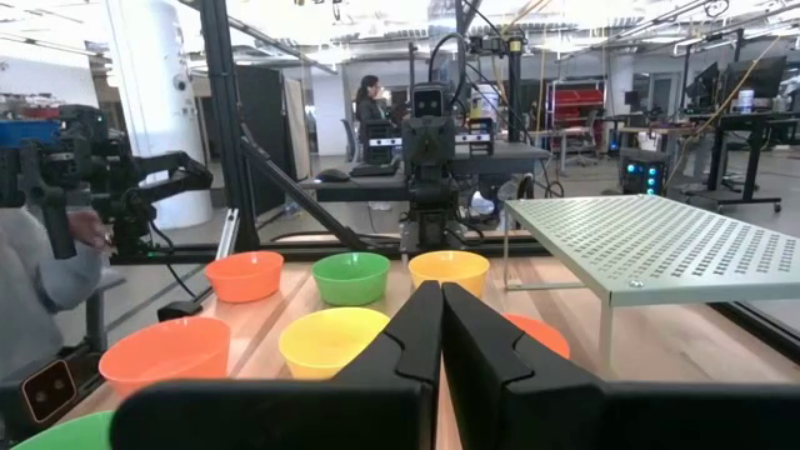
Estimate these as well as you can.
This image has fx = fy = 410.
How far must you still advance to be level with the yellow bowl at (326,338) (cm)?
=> Around 28.2 centimetres forward.
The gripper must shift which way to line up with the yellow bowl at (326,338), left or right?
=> left
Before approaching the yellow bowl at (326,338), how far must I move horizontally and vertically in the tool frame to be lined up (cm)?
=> You'd move 9.6 centimetres left and 21.5 centimetres down.
